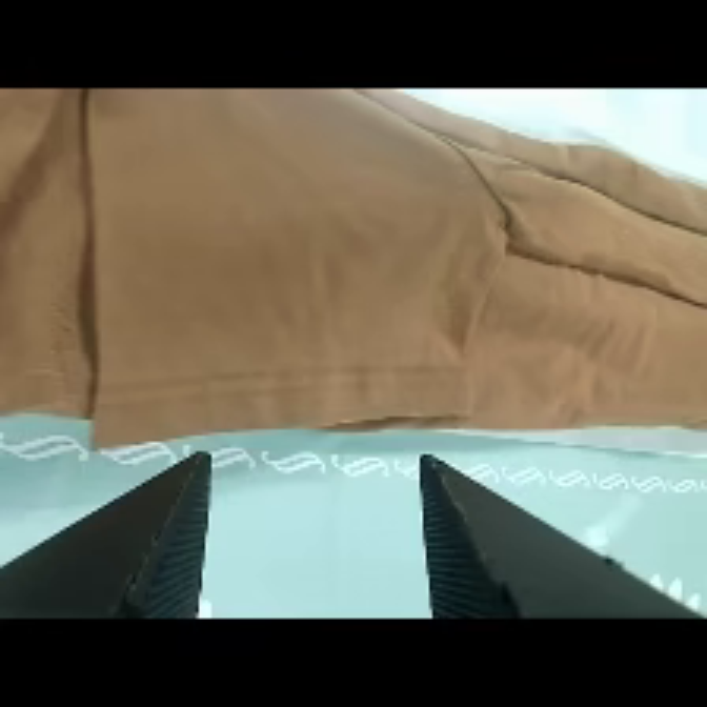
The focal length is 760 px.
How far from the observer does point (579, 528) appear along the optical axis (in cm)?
41.2

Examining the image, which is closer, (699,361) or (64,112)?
(64,112)

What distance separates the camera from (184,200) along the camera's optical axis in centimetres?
29.8

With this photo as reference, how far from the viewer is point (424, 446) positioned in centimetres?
35.7

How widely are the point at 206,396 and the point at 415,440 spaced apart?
0.348 ft

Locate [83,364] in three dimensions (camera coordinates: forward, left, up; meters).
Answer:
(0.276, 0.090, 0.000)

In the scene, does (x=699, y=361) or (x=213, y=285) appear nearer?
(x=213, y=285)

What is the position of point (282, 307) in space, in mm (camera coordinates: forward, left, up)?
(319, 20, 24)

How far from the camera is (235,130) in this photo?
0.31 meters

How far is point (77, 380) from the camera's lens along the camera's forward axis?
0.28m

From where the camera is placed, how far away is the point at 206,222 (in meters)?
0.30

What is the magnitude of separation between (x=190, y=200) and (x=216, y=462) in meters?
0.10

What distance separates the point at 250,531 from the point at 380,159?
0.575 feet

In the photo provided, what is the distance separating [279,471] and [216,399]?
0.138 ft

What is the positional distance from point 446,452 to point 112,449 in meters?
0.16

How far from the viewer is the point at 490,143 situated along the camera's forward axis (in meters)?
0.38

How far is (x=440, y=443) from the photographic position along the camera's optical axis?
36.3 centimetres

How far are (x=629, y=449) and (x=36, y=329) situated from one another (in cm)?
32.6

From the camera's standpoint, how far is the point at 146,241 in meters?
0.29

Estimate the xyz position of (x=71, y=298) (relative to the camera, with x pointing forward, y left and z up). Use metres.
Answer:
(0.274, 0.094, 0.024)

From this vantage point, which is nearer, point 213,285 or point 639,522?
point 213,285
